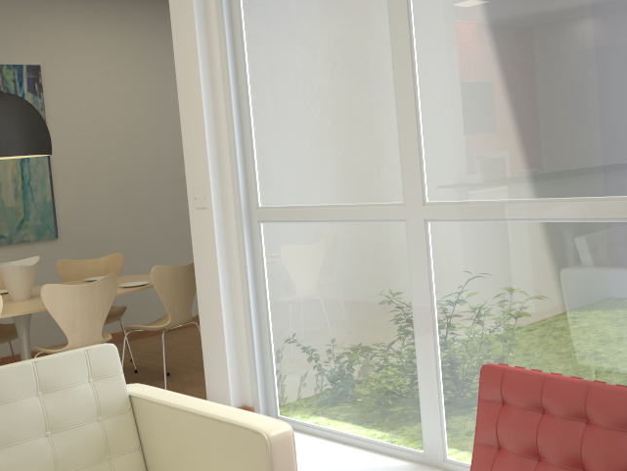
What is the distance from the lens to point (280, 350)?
5.01m

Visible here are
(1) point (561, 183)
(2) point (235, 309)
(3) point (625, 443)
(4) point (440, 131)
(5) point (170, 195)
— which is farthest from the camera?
(5) point (170, 195)

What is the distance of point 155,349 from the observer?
25.3 ft

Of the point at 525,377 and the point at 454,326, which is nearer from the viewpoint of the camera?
the point at 525,377

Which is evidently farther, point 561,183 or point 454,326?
point 454,326

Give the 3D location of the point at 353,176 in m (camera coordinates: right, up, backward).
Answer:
(0.20, 0.30, -4.36)

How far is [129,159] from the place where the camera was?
8209 mm

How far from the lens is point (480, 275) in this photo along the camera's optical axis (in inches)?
150

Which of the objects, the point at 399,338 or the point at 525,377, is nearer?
the point at 525,377

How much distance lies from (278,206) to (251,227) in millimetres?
283

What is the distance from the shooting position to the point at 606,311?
334 centimetres

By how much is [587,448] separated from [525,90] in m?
1.63

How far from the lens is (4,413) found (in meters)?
2.88

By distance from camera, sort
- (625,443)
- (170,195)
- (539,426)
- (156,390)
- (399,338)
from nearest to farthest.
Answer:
(625,443)
(539,426)
(156,390)
(399,338)
(170,195)

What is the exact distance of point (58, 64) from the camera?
776cm

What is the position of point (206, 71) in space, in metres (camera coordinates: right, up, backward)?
(-0.61, 0.95, -5.04)

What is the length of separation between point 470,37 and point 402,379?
1687mm

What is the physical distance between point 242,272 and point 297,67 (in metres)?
1.26

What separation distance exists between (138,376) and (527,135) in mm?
4172

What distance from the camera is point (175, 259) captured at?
8.54 metres

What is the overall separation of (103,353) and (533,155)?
1.85 metres

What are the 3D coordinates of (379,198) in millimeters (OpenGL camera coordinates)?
(323, 183, -4242)

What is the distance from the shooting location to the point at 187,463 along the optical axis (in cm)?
290
